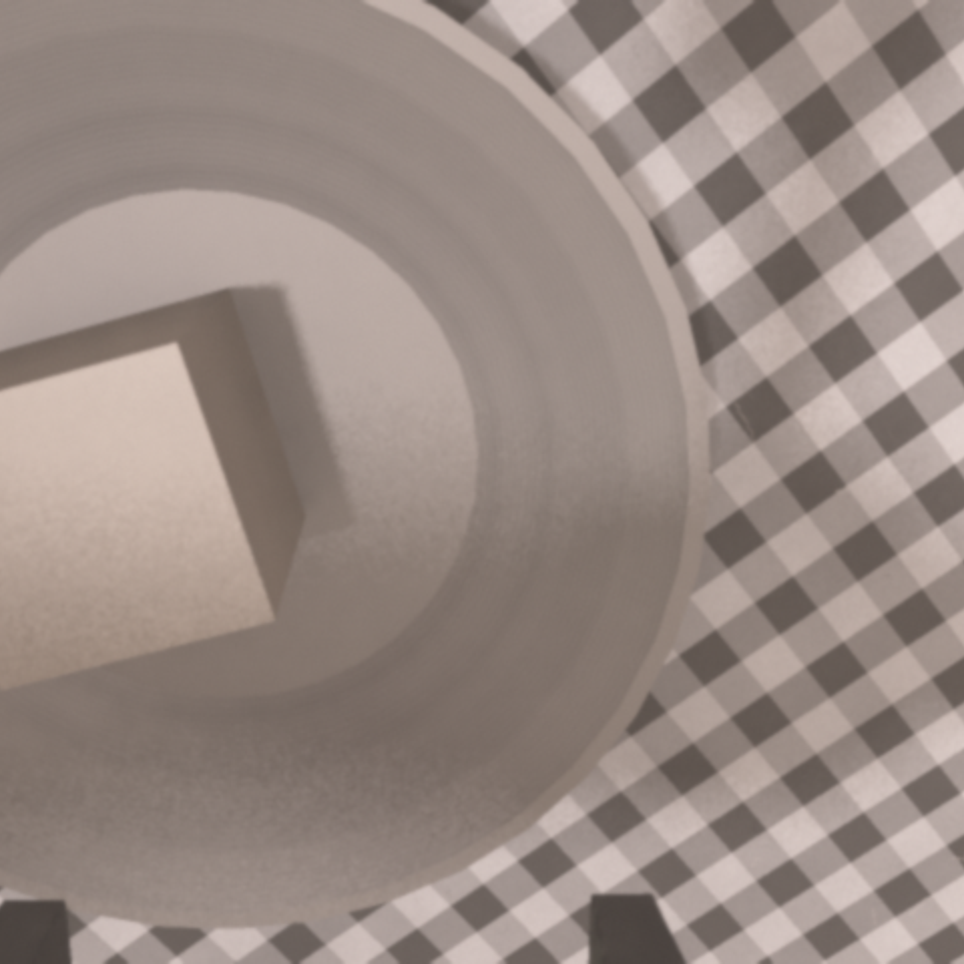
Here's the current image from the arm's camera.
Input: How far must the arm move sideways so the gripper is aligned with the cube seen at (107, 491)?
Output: Left: 1.2 inches
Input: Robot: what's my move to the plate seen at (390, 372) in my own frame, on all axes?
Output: Right: 0.2 inches, up: 2.0 inches, forward: 2.8 inches
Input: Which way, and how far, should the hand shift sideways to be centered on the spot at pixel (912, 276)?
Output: Right: 3.4 inches
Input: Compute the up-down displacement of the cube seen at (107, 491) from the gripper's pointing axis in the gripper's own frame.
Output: Up: 1.7 inches
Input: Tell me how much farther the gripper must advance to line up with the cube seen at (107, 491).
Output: About 1.3 inches
